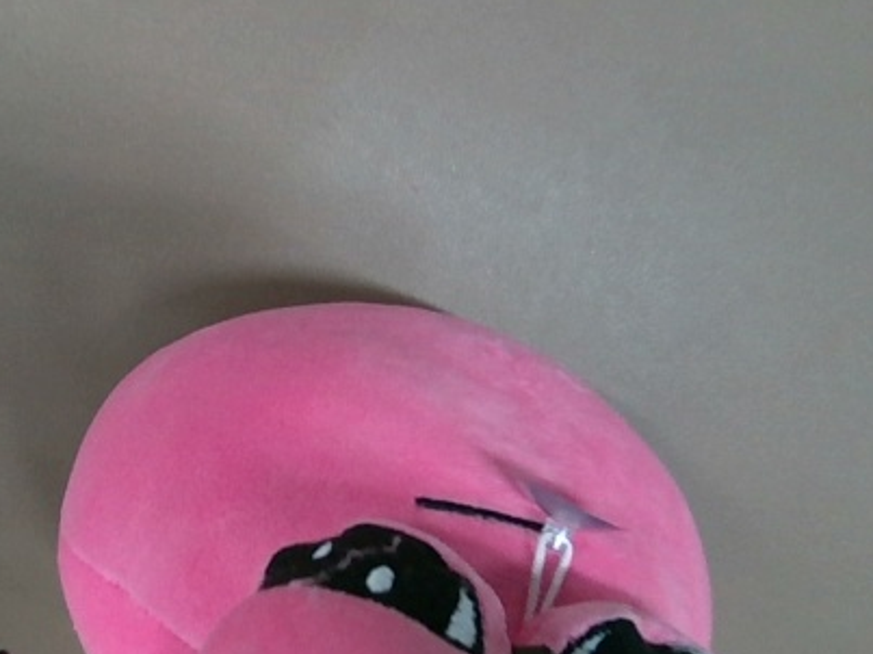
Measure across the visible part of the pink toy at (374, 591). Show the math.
True size ≈ 19.8 cm
Edges: (87, 650), (694, 527)
Size in pixels = √((694 - 87)² + (650 - 527)²) = 619 px
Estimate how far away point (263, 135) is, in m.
0.278
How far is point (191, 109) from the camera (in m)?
0.277
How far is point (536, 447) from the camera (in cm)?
24.0
